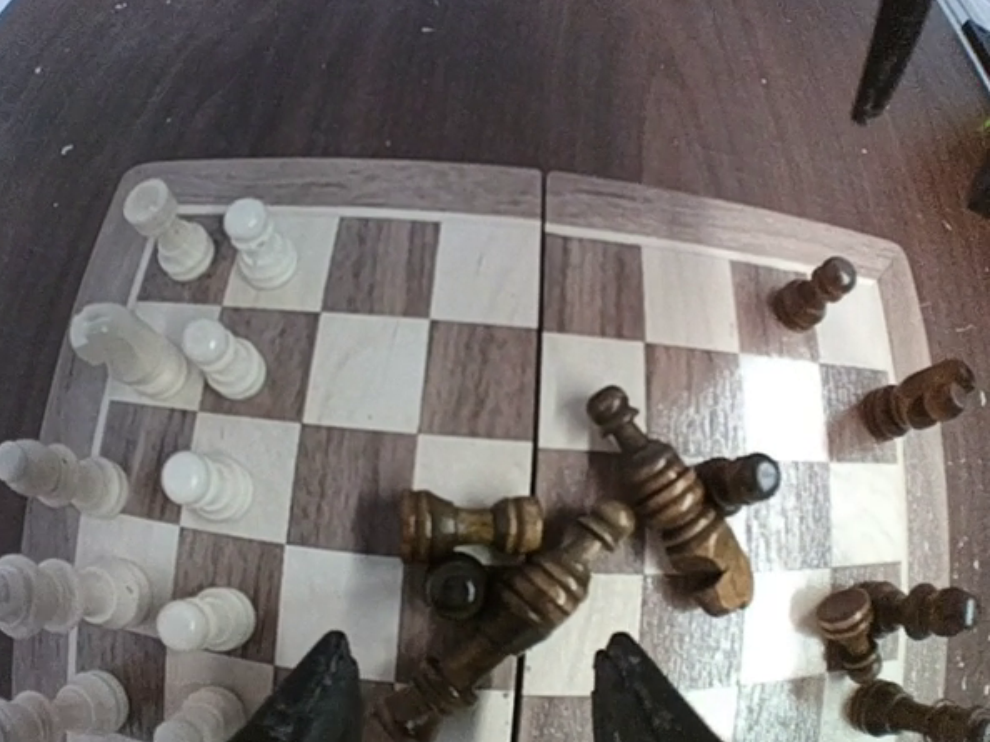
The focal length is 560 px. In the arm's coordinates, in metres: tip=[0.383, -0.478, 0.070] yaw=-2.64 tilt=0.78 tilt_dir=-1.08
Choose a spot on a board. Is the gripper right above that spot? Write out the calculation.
Board: at (454, 312)
Where the gripper would land: (477, 649)
Offset right in the image: about -0.007 m
Offset up in the image: about 0.083 m
Image right, in the arm's axes = (cos(yaw), sin(yaw)) = (cos(-2.64), sin(-2.64)) = (-0.877, -0.481)
Image up, in the arm's axes = (-sin(yaw), cos(yaw)) = (0.481, -0.877)
Move = offset right * image right + offset up * image up = -0.007 * (-0.877, -0.481) + 0.083 * (0.481, -0.877) = (0.046, -0.069) m
Target = tip + move = (0.383, -0.478) + (0.046, -0.069) = (0.429, -0.547) m
Distance to move = sqrt(0.046^2 + (-0.069)^2) = 0.083 m
Lined up (within 0.02 m)? 0.083 >= 0.02, so no
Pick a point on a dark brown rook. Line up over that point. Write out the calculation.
Dark brown rook: at (435, 524)
Where the gripper would land: (477, 649)
Offset right in the image: about -0.009 m
Offset up in the image: about 0.028 m
Image right, in the arm's axes = (cos(yaw), sin(yaw)) = (cos(-2.64), sin(-2.64)) = (-0.877, -0.481)
Image up, in the arm's axes = (-sin(yaw), cos(yaw)) = (0.481, -0.877)
Move = offset right * image right + offset up * image up = -0.009 * (-0.877, -0.481) + 0.028 * (0.481, -0.877) = (0.021, -0.020) m
Target = tip + move = (0.383, -0.478) + (0.021, -0.020) = (0.404, -0.498) m
Distance to move = sqrt(0.021^2 + (-0.020)^2) = 0.029 m
Already lined up (within 0.02 m)? 0.029 >= 0.02, so no
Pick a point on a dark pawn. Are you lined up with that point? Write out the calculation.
Dark pawn: at (735, 482)
Where the gripper would land: (477, 649)
Offset right in the image: about 0.058 m
Offset up in the image: about 0.035 m
Image right, in the arm's axes = (cos(yaw), sin(yaw)) = (cos(-2.64), sin(-2.64)) = (-0.877, -0.481)
Image up, in the arm's axes = (-sin(yaw), cos(yaw)) = (0.481, -0.877)
Move = offset right * image right + offset up * image up = 0.058 * (-0.877, -0.481) + 0.035 * (0.481, -0.877) = (-0.034, -0.059) m
Target = tip + move = (0.383, -0.478) + (-0.034, -0.059) = (0.349, -0.537) m
Distance to move = sqrt((-0.034)^2 + (-0.059)^2) = 0.068 m
Lined up (within 0.02 m)? 0.068 >= 0.02, so no
